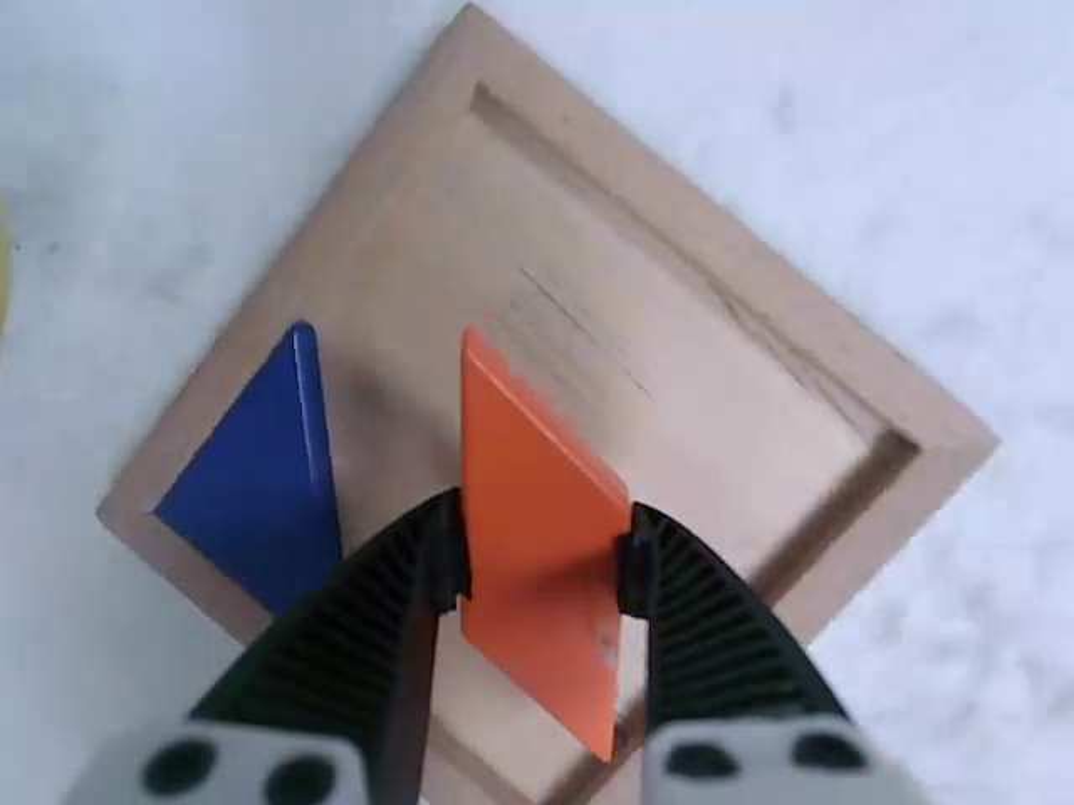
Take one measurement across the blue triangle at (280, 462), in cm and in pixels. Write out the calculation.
Real size ≈ 2.7 cm
Opposite edges: (222, 418), (336, 504)
Size in the image = √((336 - 222)² + (504 - 418)²) = 143 px
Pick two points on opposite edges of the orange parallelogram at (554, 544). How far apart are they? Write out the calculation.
Real size ≈ 2.4 cm
Opposite edges: (466, 545), (619, 544)
Size in the image = √((619 - 466)² + (545 - 544)²) = 153 px
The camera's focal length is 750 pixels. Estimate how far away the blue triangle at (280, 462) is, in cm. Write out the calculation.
Distance from the camera = focal length · real size / size in the image = 750 · 2.7 / 143 = 14.2 cm
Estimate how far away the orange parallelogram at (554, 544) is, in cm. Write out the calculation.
Distance from the camera = focal length · real size / size in the image = 750 · 2.4 / 153 = 11.8 cm
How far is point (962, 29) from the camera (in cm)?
13.0
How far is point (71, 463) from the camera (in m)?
0.14
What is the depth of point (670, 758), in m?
0.07
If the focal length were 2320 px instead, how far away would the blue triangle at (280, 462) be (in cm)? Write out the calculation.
Distance from the camera = focal length · real size / size in the image = 2320 · 2.7 / 143 = 43.8 cm
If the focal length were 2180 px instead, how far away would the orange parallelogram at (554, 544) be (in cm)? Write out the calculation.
Distance from the camera = focal length · real size / size in the image = 2180 · 2.4 / 153 = 34.2 cm
